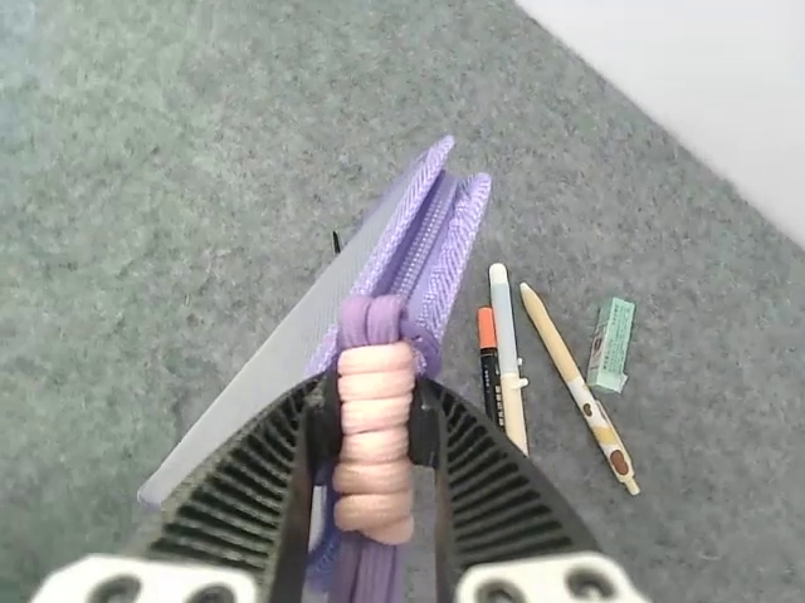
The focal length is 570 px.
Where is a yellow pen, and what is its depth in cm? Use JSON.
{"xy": [574, 393], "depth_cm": 34.8}
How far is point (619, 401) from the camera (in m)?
0.35
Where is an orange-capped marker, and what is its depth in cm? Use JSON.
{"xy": [487, 362], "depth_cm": 34.1}
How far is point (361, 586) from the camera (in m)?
0.13
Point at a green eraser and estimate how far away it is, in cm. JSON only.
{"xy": [611, 346], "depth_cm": 34.9}
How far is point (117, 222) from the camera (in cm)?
32.3
